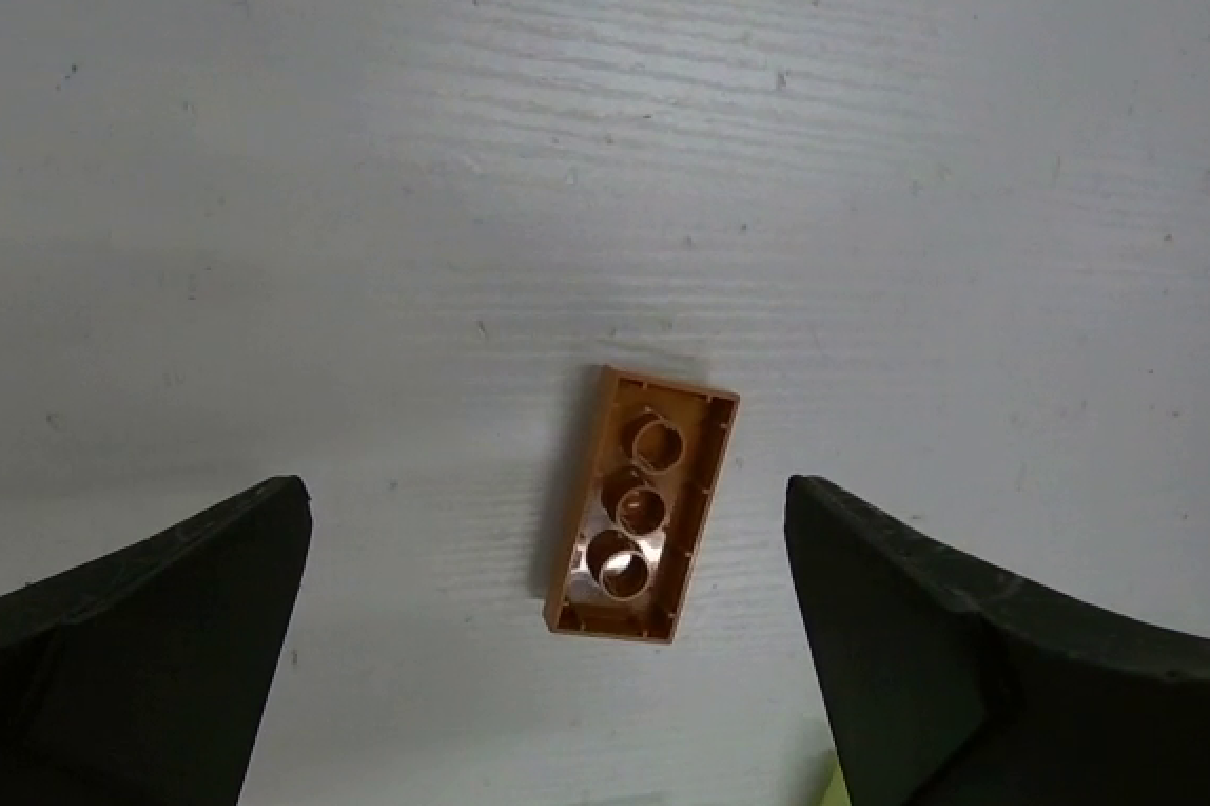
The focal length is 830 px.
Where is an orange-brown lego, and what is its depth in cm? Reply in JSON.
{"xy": [635, 520], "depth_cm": 19.8}
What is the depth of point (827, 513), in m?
0.124
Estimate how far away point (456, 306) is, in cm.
18.2
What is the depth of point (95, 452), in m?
0.171
